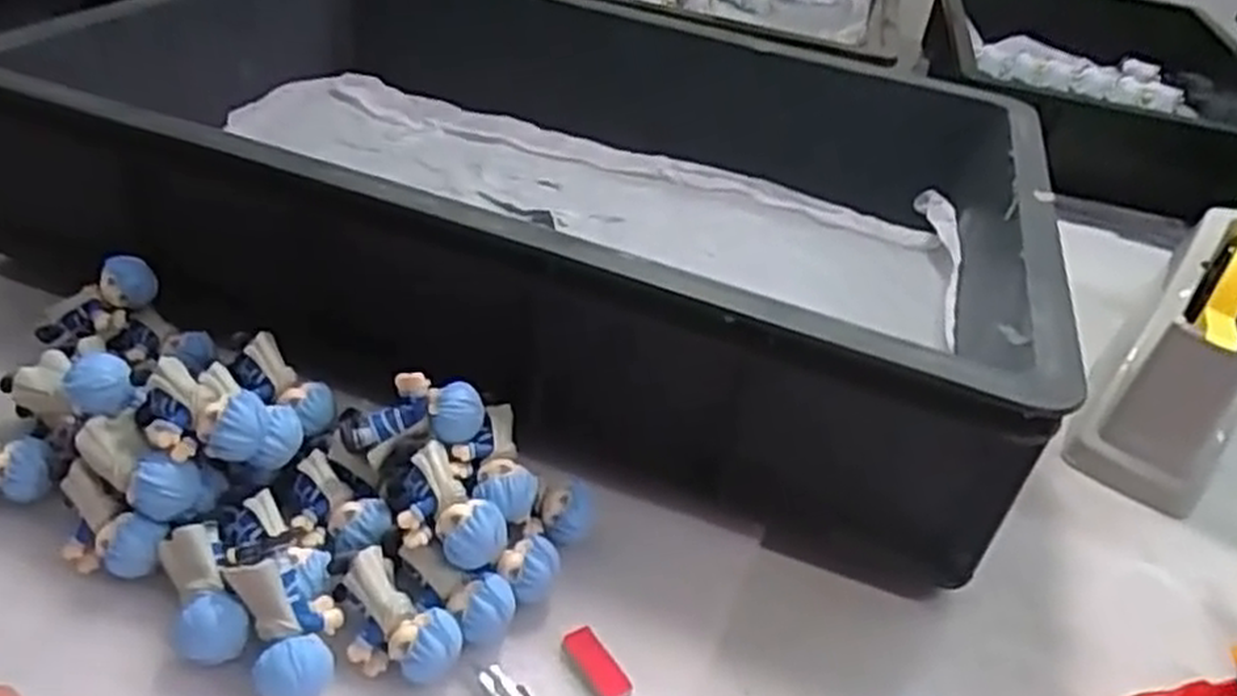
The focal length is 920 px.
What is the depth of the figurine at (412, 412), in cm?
41.3
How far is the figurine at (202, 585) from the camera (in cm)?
36.9
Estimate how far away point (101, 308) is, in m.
0.471
